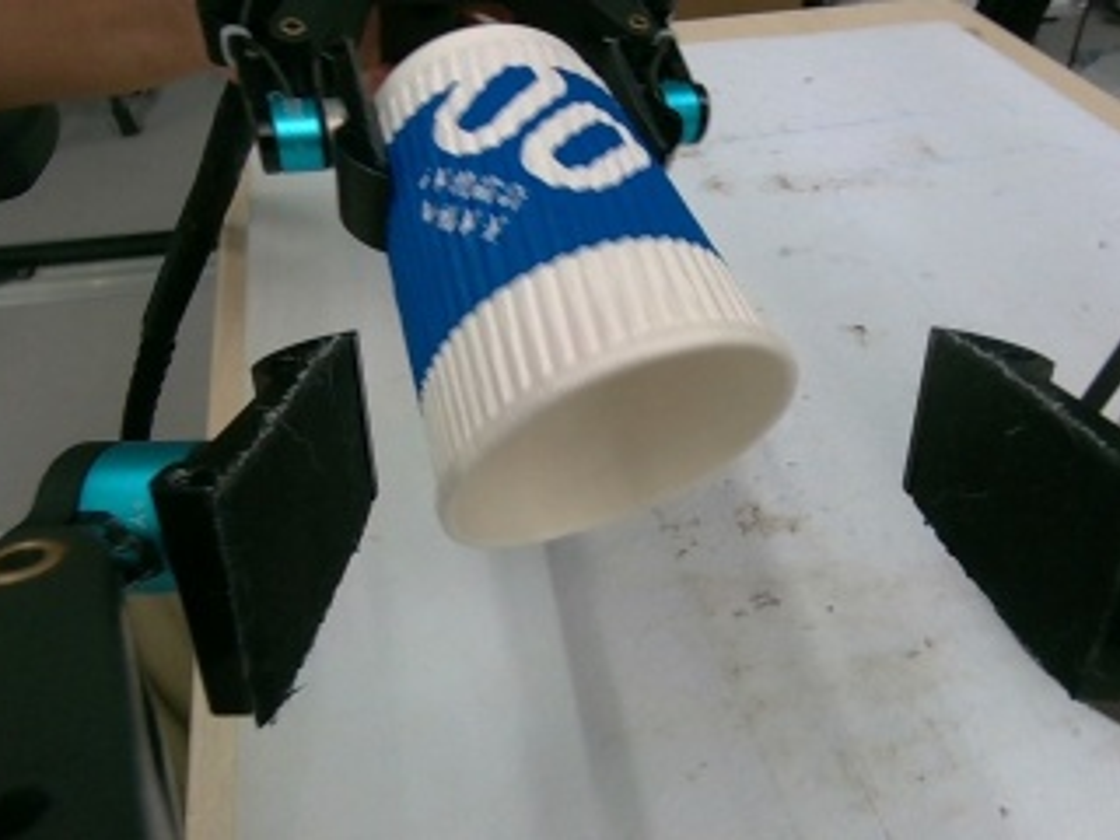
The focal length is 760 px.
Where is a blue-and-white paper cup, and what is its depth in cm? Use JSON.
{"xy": [603, 369], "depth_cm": 11.2}
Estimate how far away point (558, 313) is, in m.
0.12
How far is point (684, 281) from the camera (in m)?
0.12
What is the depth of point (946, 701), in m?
0.22
